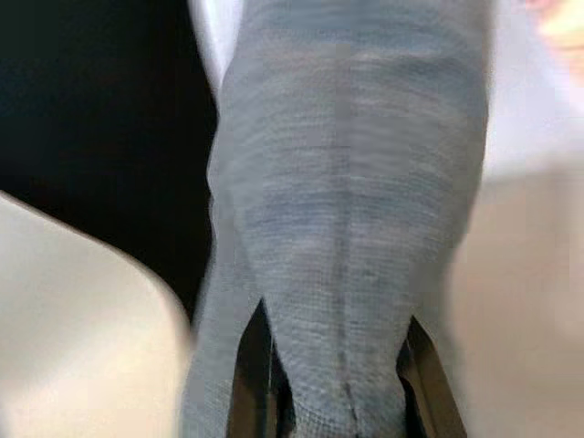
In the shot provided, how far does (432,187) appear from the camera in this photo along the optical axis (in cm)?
8.3

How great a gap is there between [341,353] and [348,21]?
9.2 centimetres

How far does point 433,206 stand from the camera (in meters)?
0.081

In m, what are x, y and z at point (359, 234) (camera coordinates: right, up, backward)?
(0.013, -0.004, -0.069)

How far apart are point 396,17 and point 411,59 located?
0.054ft

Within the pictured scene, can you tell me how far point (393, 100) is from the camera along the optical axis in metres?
0.092

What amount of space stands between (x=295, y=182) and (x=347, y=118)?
2.1cm

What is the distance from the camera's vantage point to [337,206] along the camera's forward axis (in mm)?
73

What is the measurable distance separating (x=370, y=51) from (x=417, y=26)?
0.068 ft

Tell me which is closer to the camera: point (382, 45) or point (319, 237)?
point (319, 237)

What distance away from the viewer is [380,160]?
0.080 metres

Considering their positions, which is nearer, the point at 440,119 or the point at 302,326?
the point at 302,326

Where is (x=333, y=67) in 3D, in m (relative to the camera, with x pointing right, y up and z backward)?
(0.011, 0.039, -0.098)

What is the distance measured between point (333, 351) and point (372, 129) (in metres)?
0.050

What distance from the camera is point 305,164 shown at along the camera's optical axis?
81 mm

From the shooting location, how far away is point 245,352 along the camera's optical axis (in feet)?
0.223

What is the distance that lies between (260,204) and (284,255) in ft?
0.050

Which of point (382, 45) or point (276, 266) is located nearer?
point (276, 266)

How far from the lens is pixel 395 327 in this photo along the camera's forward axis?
6.8 cm

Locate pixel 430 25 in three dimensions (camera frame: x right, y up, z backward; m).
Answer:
(0.041, 0.056, -0.110)

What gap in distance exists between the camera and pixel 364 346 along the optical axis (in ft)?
0.207
